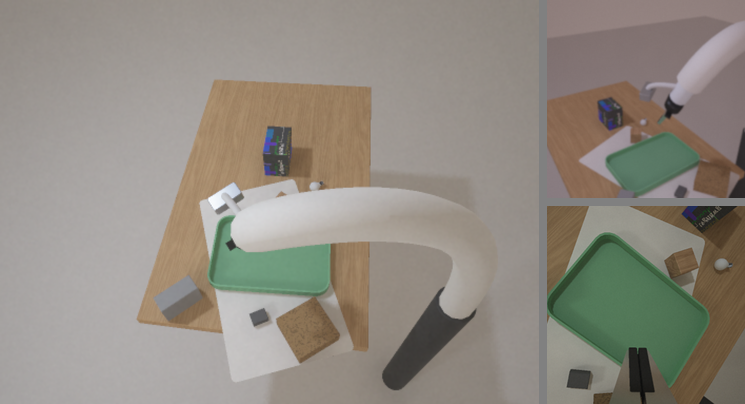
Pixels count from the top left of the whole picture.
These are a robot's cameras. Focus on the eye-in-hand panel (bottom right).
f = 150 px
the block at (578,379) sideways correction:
9.4 cm to the left
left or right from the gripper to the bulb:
right
